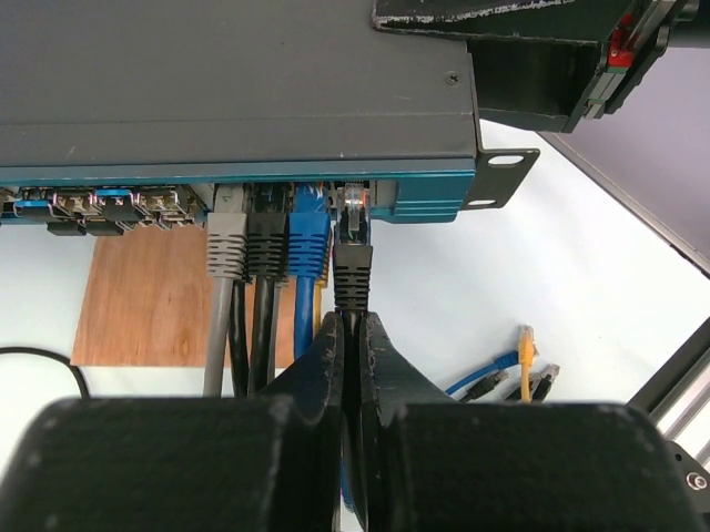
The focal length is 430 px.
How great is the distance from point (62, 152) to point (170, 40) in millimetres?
55

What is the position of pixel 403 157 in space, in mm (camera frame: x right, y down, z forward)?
(14, -36, 139)

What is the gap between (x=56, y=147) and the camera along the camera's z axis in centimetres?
14.3

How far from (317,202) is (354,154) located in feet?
0.068

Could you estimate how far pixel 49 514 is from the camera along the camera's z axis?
2.9 cm

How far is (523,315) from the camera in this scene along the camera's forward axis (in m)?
0.428

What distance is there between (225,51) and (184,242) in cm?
33.9

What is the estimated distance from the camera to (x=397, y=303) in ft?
1.427

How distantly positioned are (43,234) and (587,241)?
0.587 m

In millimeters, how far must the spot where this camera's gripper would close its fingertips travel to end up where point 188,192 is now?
75

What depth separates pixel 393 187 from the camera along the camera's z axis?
6.11 inches

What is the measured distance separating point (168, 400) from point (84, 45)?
0.567 ft

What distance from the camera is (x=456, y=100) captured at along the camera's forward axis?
14.4cm

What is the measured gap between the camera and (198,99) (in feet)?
0.481

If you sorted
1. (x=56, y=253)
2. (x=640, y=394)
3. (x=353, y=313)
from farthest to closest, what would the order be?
(x=56, y=253) > (x=640, y=394) > (x=353, y=313)

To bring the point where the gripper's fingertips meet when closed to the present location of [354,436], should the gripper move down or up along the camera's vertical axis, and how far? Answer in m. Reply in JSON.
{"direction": "down", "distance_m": 0.023}

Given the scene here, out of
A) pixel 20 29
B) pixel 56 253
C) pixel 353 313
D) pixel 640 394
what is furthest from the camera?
pixel 56 253

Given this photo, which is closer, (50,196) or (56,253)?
(50,196)

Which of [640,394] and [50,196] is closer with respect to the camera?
[50,196]

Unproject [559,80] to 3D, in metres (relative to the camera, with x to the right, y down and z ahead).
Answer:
(0.088, -0.083, 0.189)

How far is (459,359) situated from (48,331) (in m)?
0.420

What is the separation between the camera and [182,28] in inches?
6.14

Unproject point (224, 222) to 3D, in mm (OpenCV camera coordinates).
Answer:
(-45, -16, 146)

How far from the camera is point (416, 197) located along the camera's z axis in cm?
15.5

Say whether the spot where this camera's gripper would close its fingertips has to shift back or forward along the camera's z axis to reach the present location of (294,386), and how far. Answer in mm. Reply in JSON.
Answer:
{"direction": "back", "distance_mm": 66}

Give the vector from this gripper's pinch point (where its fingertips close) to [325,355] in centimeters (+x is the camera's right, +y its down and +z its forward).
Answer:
(-0.6, 0.2, -4.8)

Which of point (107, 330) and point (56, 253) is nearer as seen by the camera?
point (107, 330)
